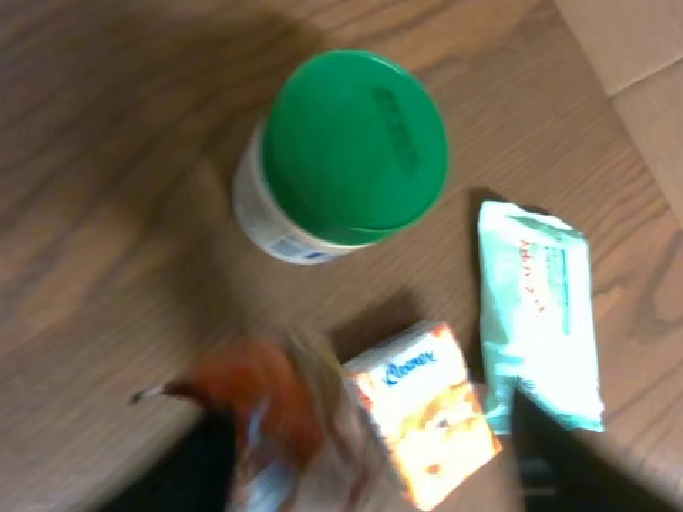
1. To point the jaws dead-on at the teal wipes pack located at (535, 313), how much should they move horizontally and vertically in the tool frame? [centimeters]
right by 10.2 centimeters, then down by 7.5 centimeters
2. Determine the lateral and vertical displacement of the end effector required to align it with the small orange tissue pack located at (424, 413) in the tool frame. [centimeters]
right by 2.9 centimeters, then down by 8.6 centimeters
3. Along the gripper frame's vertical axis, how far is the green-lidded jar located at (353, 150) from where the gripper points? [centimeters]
up by 3.7 centimeters
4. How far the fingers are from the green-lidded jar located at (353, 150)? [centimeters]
around 9.9 centimeters
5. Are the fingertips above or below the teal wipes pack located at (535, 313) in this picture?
below
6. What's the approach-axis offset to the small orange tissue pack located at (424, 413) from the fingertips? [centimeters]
around 9.4 centimeters
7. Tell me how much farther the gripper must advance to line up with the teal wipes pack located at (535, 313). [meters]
around 0.163 meters
